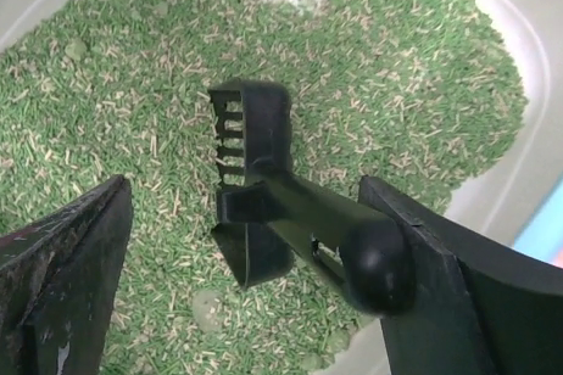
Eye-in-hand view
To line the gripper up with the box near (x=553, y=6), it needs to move 19.4cm to the right.
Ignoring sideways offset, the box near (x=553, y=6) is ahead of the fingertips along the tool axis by 17.1cm.
